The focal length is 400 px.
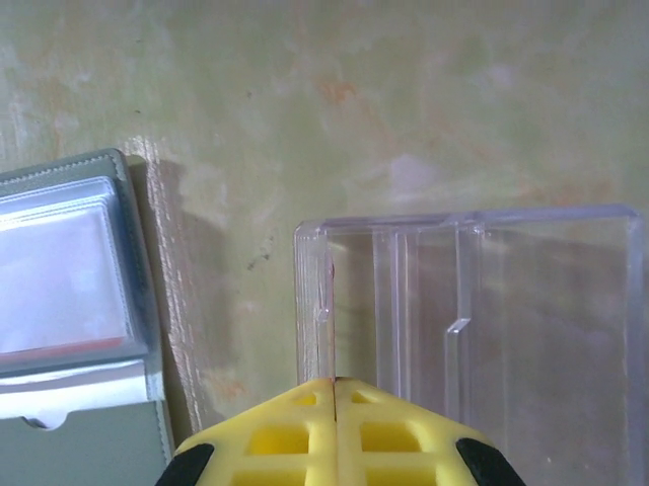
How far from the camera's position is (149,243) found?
6.31 inches

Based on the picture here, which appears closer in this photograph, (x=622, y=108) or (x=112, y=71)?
(x=622, y=108)

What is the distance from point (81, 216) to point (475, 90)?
6.06 inches

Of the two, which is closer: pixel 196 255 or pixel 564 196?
pixel 564 196

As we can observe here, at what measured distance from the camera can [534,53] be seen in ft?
0.447

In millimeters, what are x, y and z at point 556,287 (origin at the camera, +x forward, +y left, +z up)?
(137, -80, -15)

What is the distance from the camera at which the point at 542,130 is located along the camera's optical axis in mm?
136

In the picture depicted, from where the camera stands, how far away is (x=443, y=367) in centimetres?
14.3

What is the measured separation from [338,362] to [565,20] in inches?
5.73

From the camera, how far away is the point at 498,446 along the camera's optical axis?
14.1 cm

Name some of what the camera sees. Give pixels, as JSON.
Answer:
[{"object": "clear box", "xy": [477, 304]}]

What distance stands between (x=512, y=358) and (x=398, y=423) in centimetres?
8.8

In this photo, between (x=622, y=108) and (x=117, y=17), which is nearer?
(x=622, y=108)

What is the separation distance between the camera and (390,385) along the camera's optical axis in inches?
5.73

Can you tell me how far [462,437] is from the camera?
0.207 feet

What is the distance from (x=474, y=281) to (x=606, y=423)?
0.217ft

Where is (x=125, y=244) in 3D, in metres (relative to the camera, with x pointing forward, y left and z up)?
(0.151, 0.078, 0.000)

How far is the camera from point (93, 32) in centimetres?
16.2
